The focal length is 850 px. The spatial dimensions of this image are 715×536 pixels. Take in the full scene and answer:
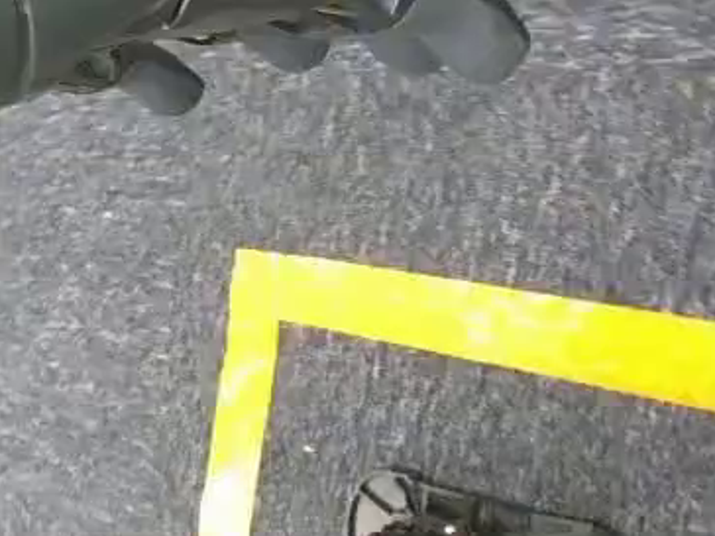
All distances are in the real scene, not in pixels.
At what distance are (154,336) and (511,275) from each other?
36.4 cm

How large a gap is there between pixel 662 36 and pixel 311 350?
361 millimetres

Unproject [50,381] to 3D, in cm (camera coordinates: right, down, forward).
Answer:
(-33.0, 12.3, 88.9)

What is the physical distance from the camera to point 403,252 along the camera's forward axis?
2.265ft

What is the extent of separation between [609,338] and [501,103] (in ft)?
0.64

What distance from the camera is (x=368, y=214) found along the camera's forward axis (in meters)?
0.71

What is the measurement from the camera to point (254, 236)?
0.76 metres

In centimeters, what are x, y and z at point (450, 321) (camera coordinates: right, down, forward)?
(7.2, 4.3, 66.7)

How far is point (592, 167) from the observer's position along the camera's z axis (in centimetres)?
62.1

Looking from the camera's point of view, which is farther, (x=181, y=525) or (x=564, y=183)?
(x=181, y=525)

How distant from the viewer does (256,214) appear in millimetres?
760

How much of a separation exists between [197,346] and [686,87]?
1.528 feet

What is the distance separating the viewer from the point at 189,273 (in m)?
0.80

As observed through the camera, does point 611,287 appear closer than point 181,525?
Yes

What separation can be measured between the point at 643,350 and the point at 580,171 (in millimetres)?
136

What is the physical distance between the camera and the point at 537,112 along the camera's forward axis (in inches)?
25.29

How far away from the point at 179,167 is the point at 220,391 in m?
0.21

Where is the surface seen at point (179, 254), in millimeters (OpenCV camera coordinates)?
(-169, -12, 803)

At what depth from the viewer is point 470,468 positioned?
0.66 meters

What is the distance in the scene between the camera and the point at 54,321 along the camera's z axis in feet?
2.90
